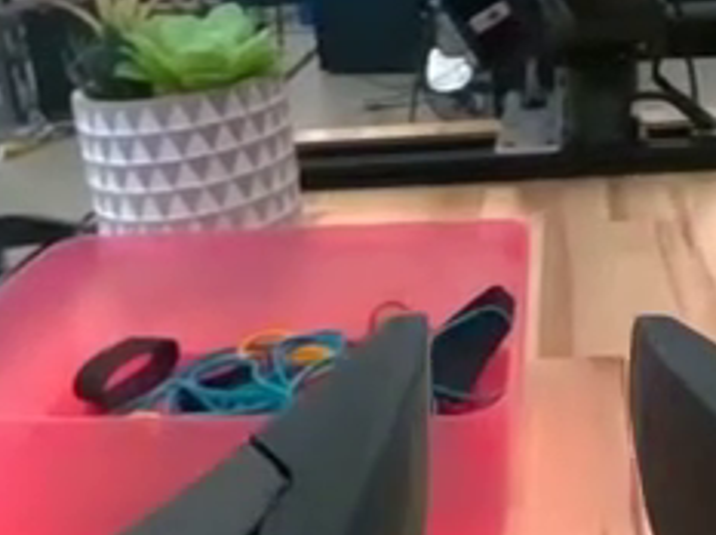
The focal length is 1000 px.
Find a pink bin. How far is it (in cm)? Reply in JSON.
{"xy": [19, 478], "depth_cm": 36.1}
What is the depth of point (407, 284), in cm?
52.1
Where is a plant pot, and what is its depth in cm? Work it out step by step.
Location: (192, 155)
Edge pixels: (84, 166), (292, 150)
Apparent size = sqrt((292 - 84)**2 + (166 - 150)**2) = 209 px
True size ~ 12.7 cm
Depth = focal length * true size / apparent size = 1000 * 12.7 / 209 = 60.8 cm
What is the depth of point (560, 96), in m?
0.879
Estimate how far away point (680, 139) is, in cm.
77.8
